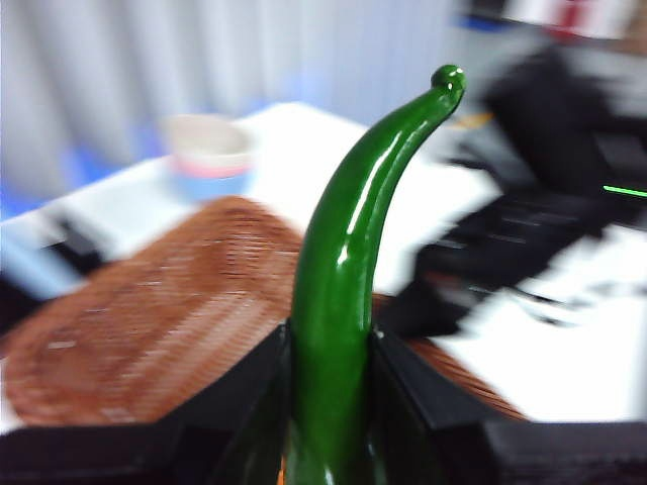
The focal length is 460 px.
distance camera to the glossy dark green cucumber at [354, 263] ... 115 mm
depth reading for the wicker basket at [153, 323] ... 406 mm
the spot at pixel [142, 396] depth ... 377 mm
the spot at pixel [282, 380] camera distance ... 107 mm
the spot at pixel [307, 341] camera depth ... 112 mm
